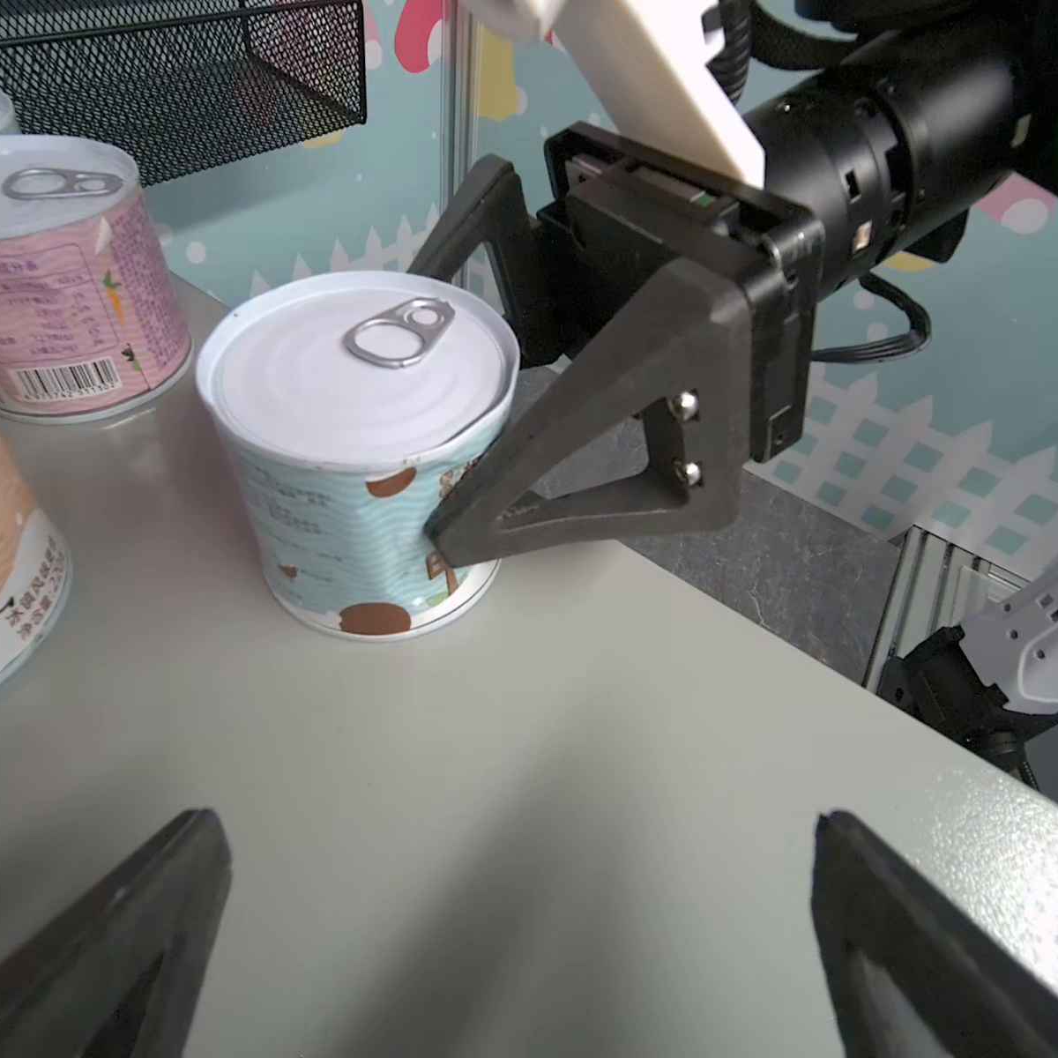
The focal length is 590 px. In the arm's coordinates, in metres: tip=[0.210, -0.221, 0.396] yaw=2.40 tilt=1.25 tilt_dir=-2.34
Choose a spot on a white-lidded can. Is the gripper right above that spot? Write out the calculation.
White-lidded can: at (357, 372)
Where the gripper would land: (492, 921)
Error right in the picture ≈ -0.038 m
Error up in the picture ≈ 0.093 m
Picture right, in the arm's axes = (cos(yaw), sin(yaw)) = (cos(2.40), sin(2.40)) = (-0.737, 0.675)
Picture up, in the arm's axes = (-sin(yaw), cos(yaw)) = (-0.675, -0.737)
Move = error right × picture right + error up × picture up = -0.038 × (-0.737, 0.675) + 0.093 × (-0.675, -0.737) = (-0.035, -0.094) m
Goal = tip + move = (0.210, -0.221) + (-0.035, -0.094) = (0.175, -0.315) m
Distance to move = √((-0.035)² + (-0.094)²) = 0.100 m
Lined up (within 0.02 m)? 0.100 ≥ 0.02, so no
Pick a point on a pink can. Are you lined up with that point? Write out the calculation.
Pink can: at (11, 226)
Where the gripper would land: (492, 921)
Error right in the picture ≈ -0.145 m
Error up in the picture ≈ 0.145 m
Picture right, in the arm's axes = (cos(yaw), sin(yaw)) = (cos(2.40), sin(2.40)) = (-0.737, 0.675)
Picture up, in the arm's axes = (-sin(yaw), cos(yaw)) = (-0.675, -0.737)
Move = error right × picture right + error up × picture up = -0.145 × (-0.737, 0.675) + 0.145 × (-0.675, -0.737) = (0.009, -0.205) m
Goal = tip + move = (0.210, -0.221) + (0.009, -0.205) = (0.219, -0.426) m
Distance to move = √(0.009² + (-0.205)²) = 0.205 m
Lined up (within 0.02 m)? 0.205 ≥ 0.02, so no
